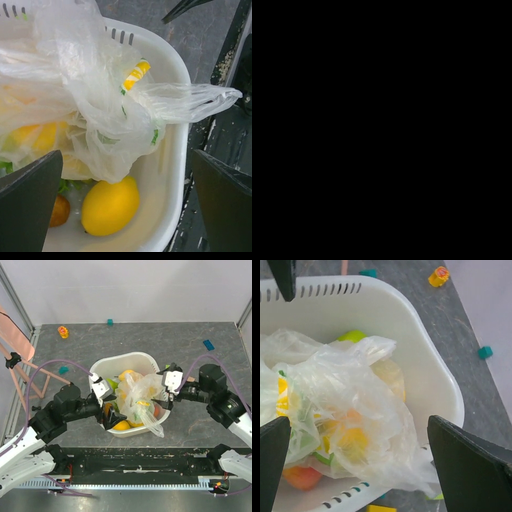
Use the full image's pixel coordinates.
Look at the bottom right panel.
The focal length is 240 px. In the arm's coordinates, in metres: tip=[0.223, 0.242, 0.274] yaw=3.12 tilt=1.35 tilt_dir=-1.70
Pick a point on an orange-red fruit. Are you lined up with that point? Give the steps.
Orange-red fruit: at (302, 476)
Going straight down, the gripper lands at: (309, 457)
Offset right in the image ≈ 0.006 m (as if seen from straight overhead; perspective puts the point's pixel left of the landing spot)
Offset up in the image ≈ -0.015 m
Image right, in the arm's axes = (cos(yaw), sin(yaw)) = (cos(3.12), sin(3.12)) = (-1.000, 0.022)
Image up, in the arm's axes = (-sin(yaw), cos(yaw)) = (-0.022, -1.000)
Move = offset right · image right + offset up · image up = 0.006 · (-1.000, 0.022) + (-0.015) · (-0.022, -1.000) = (-0.006, 0.015) m
Goal = tip + move = (0.223, 0.242) + (-0.006, 0.015) = (0.217, 0.257) m
Distance to move = √((-0.006)² + 0.015²) = 0.016 m
Lined up (within 0.02 m)? 0.016 < 0.02, so yes
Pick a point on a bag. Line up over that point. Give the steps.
Bag: at (343, 392)
Going straight down, the gripper lands at: (309, 457)
Offset right in the image ≈ 0.003 m
Offset up in the image ≈ 0.037 m
Image right, in the arm's axes = (cos(yaw), sin(yaw)) = (cos(3.12), sin(3.12)) = (-1.000, 0.022)
Image up, in the arm's axes = (-sin(yaw), cos(yaw)) = (-0.022, -1.000)
Move = offset right · image right + offset up · image up = 0.003 · (-1.000, 0.022) + 0.037 · (-0.022, -1.000) = (-0.004, -0.037) m
Goal = tip + move = (0.223, 0.242) + (-0.004, -0.037) = (0.219, 0.205) m
Distance to move = √((-0.004)² + (-0.037)²) = 0.037 m
Lined up already (within 0.02 m)? 0.037 ≥ 0.02, so no
